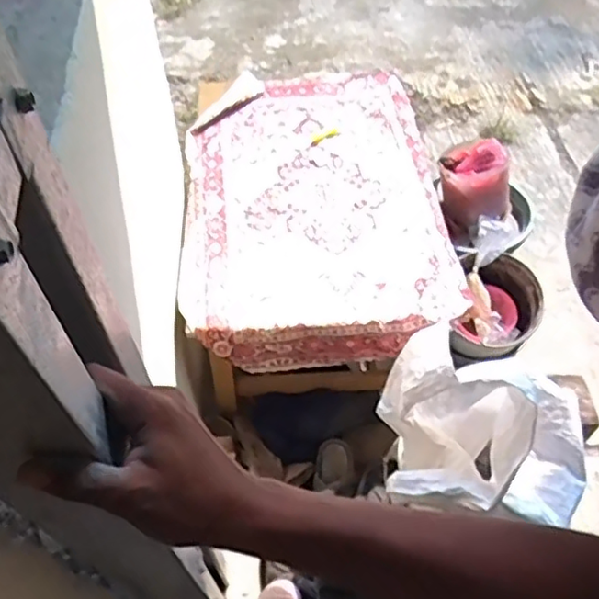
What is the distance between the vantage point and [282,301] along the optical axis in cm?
124.2

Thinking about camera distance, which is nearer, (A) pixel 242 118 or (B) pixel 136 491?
(B) pixel 136 491

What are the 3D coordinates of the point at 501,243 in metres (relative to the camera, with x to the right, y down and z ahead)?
(0.470, -0.130, 1.462)

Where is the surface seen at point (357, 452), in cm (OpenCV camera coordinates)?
(14.5, 38.1, 156.2)

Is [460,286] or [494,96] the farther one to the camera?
[494,96]

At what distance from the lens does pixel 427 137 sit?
2362 millimetres

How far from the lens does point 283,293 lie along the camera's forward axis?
125.7 cm

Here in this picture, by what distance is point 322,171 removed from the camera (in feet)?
4.97

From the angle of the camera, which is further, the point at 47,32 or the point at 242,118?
the point at 242,118

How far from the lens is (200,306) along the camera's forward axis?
4.010 ft

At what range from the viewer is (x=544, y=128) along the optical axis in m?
2.37

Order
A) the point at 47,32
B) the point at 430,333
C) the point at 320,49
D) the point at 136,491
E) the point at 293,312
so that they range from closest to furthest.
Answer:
the point at 136,491, the point at 47,32, the point at 430,333, the point at 293,312, the point at 320,49

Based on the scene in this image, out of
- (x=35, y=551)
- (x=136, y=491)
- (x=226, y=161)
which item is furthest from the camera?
(x=226, y=161)

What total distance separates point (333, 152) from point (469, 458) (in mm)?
816

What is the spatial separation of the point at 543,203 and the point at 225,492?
192.6 cm

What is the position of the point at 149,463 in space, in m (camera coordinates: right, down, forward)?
(-0.083, 0.091, 0.346)

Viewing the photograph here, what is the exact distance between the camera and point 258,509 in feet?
1.19

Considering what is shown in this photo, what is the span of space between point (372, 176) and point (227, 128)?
40.8 cm

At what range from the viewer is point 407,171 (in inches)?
59.17

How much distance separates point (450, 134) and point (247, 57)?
37.61 inches

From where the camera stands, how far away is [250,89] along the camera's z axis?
1692 millimetres

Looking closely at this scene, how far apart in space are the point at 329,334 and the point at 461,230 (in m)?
0.54

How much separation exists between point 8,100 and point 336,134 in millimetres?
1418
